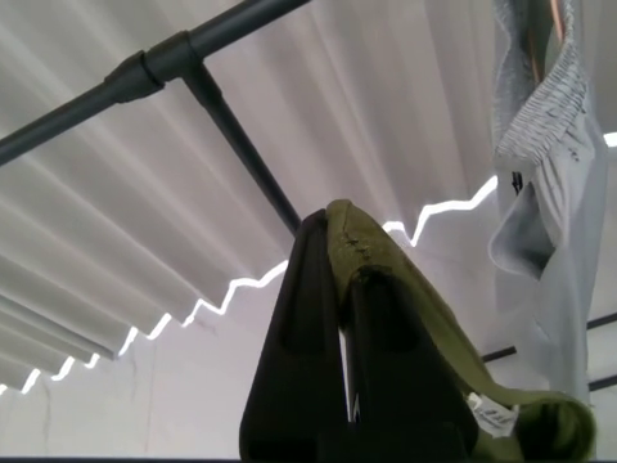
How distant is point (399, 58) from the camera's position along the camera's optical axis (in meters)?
1.068

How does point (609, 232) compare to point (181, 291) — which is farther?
point (181, 291)

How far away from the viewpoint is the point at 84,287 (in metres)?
1.455

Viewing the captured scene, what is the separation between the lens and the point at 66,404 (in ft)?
5.470

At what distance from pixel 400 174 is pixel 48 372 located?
1.712 meters

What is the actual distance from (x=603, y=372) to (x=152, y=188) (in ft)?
4.300

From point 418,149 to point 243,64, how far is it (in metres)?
0.595

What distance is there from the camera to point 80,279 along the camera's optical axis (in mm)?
1426

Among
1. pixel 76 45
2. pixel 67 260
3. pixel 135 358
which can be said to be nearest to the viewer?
pixel 76 45

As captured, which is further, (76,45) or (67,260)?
(67,260)

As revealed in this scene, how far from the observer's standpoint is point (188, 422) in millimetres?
1415

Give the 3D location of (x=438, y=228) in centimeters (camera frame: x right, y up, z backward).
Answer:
(45.6, 1.1, -147.5)

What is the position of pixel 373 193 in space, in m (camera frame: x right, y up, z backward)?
(0.217, 0.127, -1.409)

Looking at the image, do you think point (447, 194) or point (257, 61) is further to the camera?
point (447, 194)

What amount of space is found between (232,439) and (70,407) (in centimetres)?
81.6

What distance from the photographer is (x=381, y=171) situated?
4.371ft

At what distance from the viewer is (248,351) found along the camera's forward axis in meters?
1.482

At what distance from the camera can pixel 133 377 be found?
5.297 feet

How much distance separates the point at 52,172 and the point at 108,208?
18.7 centimetres

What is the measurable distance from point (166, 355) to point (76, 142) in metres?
0.901

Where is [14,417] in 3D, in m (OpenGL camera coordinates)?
(-1.270, -0.805, -1.738)

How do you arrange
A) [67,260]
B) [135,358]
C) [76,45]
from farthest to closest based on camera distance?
[135,358] > [67,260] > [76,45]

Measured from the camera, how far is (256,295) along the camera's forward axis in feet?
5.289
